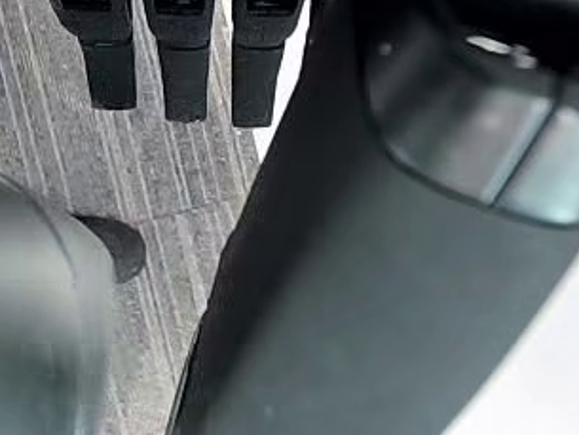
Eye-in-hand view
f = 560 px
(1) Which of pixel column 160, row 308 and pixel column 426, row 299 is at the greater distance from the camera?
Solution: Of pixel column 160, row 308 and pixel column 426, row 299, the one sitting further away is pixel column 160, row 308.
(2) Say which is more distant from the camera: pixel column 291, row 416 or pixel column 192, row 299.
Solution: Out of pixel column 291, row 416 and pixel column 192, row 299, the one further from the camera is pixel column 192, row 299.
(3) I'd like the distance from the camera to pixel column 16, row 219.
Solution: The distance between the lens and pixel column 16, row 219 is 8.0 cm.
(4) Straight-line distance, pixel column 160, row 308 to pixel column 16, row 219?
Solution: The Euclidean distance from pixel column 160, row 308 to pixel column 16, row 219 measures 55.6 cm.
